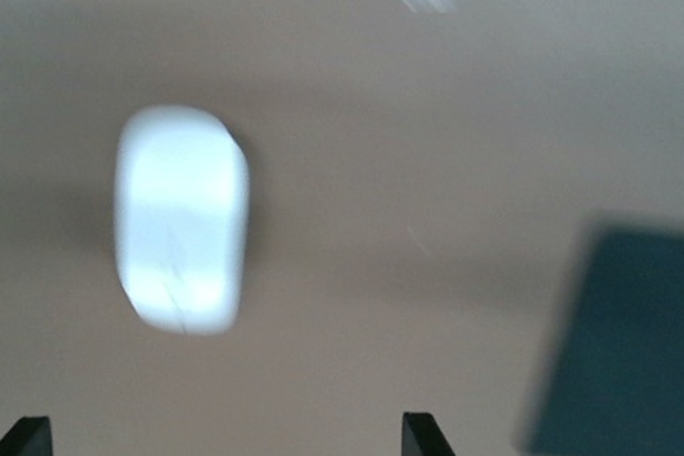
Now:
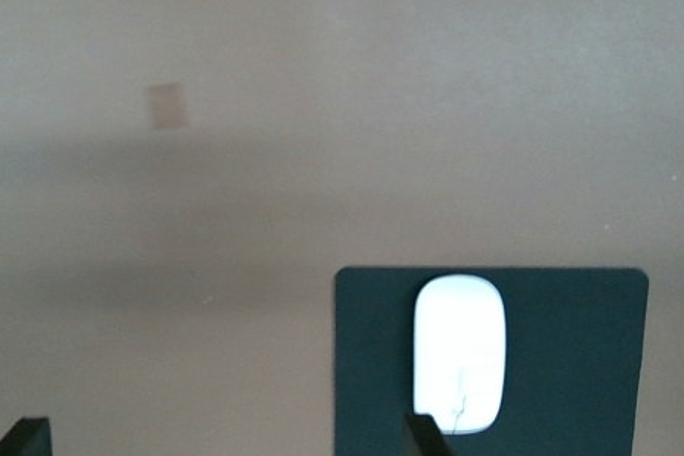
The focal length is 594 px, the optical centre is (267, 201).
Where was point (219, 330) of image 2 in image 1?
[420, 291]
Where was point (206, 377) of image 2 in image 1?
[388, 346]
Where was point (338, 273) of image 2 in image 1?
[594, 237]
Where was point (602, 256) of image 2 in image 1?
out of view
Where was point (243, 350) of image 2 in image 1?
[445, 317]
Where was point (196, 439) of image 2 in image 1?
[355, 416]
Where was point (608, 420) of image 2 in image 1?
out of view
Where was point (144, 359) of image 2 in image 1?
[312, 317]
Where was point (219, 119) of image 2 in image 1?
[498, 9]
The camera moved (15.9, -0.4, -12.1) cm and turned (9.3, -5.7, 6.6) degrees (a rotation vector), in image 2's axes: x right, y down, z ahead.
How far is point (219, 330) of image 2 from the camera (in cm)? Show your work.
In image 1: (420, 291)
Lens distortion: small
Corrected for the turn = (420, 291) rotated by (-9.3, 5.7, -6.6) degrees = (508, 374)
Shift in x = 508 - 219 = 289 px
Pixels from centre = 508 - 267 = 241 px
Depth = (focal length * move right - pixels from centre * move ahead) / shift = (594 * 15.9 - 241 * (-12.1)) / 289 = (9444.6 - (-2916.1)) / 289 = 12360.7 / 289 = 42.8 cm
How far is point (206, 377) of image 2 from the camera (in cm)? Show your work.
In image 1: (388, 346)
Lens distortion: small
Corrected for the turn = (388, 346) rotated by (-9.3, 5.7, -6.6) degrees = (483, 439)
Shift in x = 483 - 206 = 277 px
Pixels from centre = 483 - 267 = 216 px
Depth = (focal length * move right - pixels from centre * move ahead) / shift = (594 * 15.9 - 216 * (-12.1)) / 277 = (9444.6 - (-2613.6)) / 277 = 12058.2 / 277 = 43.5 cm
